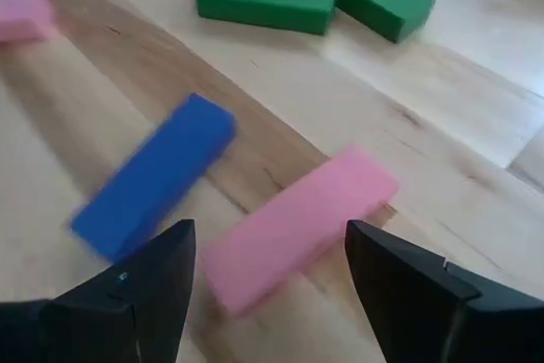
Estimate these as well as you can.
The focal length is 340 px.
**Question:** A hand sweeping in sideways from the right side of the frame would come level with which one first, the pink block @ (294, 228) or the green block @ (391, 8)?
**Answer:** the green block

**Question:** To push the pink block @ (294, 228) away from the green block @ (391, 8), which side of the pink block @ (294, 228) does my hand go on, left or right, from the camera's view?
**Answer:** right

